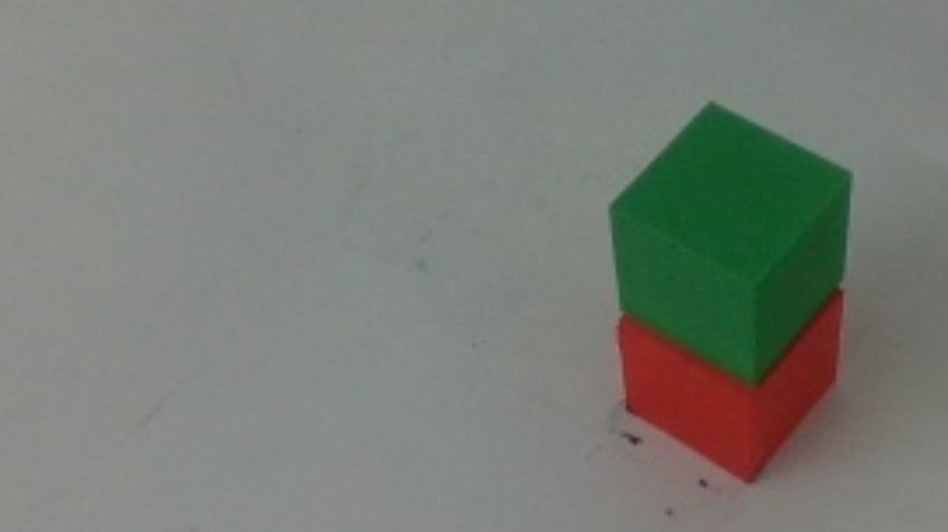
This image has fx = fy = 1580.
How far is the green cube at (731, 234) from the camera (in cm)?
45.9
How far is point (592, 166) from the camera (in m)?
0.573
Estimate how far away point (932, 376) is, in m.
0.519
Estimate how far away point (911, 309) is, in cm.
53.5
